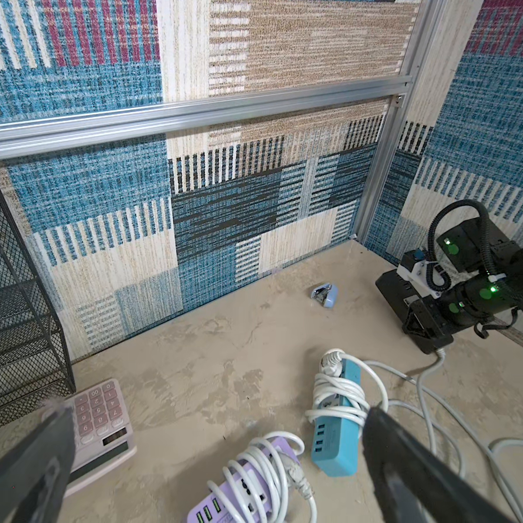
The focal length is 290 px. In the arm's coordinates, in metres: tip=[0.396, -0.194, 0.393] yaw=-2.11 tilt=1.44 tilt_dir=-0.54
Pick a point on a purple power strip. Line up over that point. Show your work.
Purple power strip: pixel (209, 505)
Where the gripper would land: below the picture
Offset right in the picture ≈ -0.016 m
Offset up in the picture ≈ 0.067 m
Picture right, in the arm's axes = (cos(yaw), sin(yaw)) = (cos(-2.11), sin(-2.11)) = (-0.513, -0.858)
Picture up, in the arm's axes = (-sin(yaw), cos(yaw)) = (0.858, -0.513)
Move = offset right · picture right + offset up · picture up = -0.016 · (-0.513, -0.858) + 0.067 · (0.858, -0.513) = (0.066, -0.021) m
Goal = tip + move = (0.396, -0.194) + (0.066, -0.021) = (0.462, -0.215) m
Distance to move = √(0.066² + (-0.021)²) = 0.069 m
Already lined up (within 0.02 m)? 0.069 ≥ 0.02, so no
